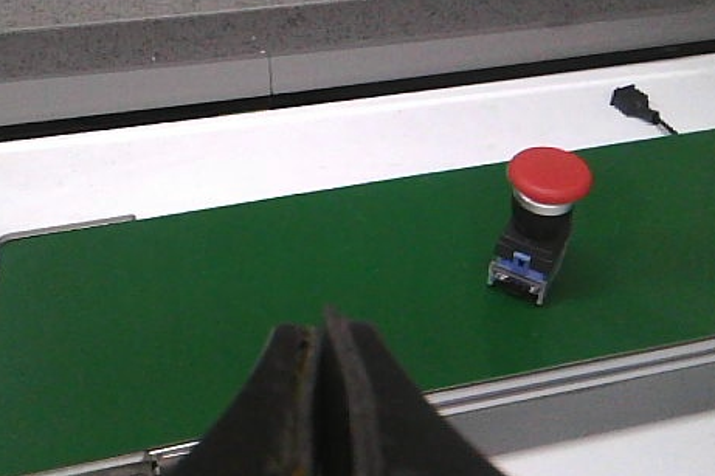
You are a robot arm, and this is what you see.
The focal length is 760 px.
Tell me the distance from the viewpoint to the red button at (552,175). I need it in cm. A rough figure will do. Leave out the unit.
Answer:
35
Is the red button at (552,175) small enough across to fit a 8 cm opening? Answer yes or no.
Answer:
Yes.
